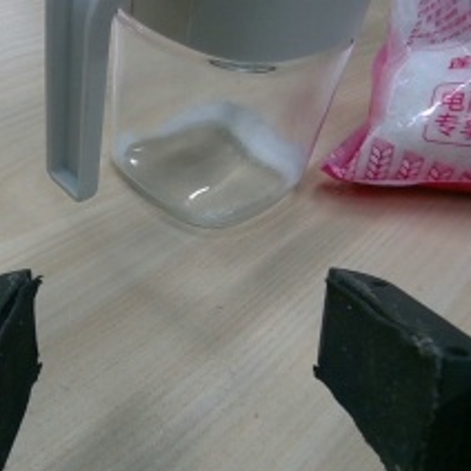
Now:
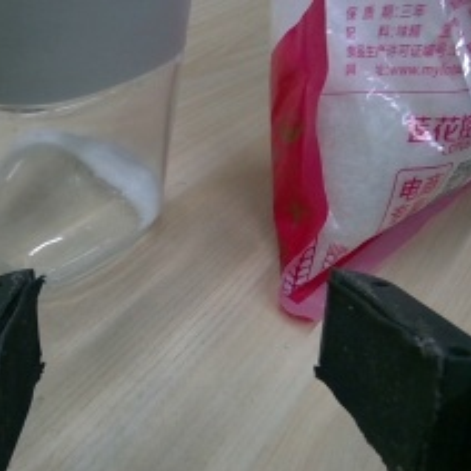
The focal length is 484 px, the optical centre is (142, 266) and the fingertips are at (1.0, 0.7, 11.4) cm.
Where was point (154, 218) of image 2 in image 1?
[298, 180]
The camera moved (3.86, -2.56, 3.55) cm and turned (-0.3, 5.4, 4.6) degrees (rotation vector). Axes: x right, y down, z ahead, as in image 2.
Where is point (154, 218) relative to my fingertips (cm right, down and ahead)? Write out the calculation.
In image 1: (298, 180)
Lens distortion: small
With the camera's turn undone = (298, 180) rotated by (0.3, -5.4, -4.6) degrees = (242, 169)
Parallax in x = 242 - 154 = 88 px
Pixels from centre = 242 - 142 = 100 px
Depth = (focal length * move right - pixels from centre * move ahead) / parallax = (484 * 3.86 - 100 * 3.55) / 88 = (1868.24 - 355) / 88 = 1513.24 / 88 = 17.2 cm
Right of the camera = (x - centre x) * depth / focal length = (154 - 142) * 17.2 / 484 = 0.4 cm
Down from the camera = (y - centre y) * depth / focal length = (218 - 266) * 17.2 / 484 = -1.7 cm
From the fingertips = (right, down, depth) - fingertips = (0.4, -1.7, 17.2) - (1.0, 0.7, 11.4) = (-0.6, -2.4, 5.8) cm
Would closing now pinch that exact spot? no
